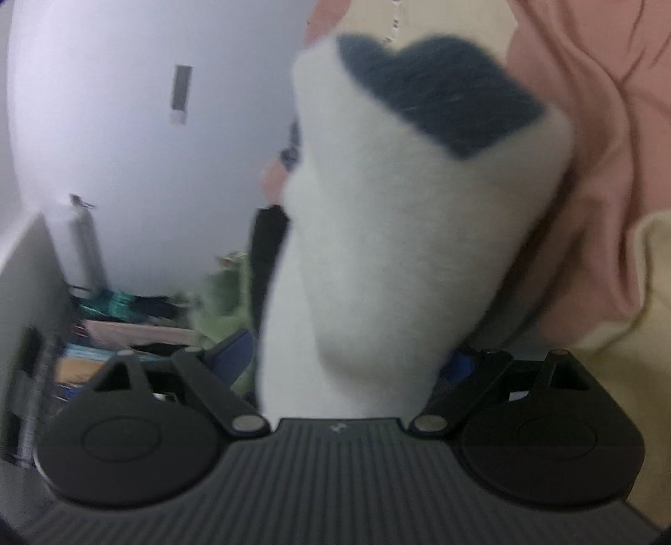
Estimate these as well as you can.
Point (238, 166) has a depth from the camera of 1.89m.
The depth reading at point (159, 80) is 1.38m.
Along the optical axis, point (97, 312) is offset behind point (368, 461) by 1.60m.
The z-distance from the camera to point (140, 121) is 1.51m.
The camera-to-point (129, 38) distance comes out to 1.14m.
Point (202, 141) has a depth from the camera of 1.71m.
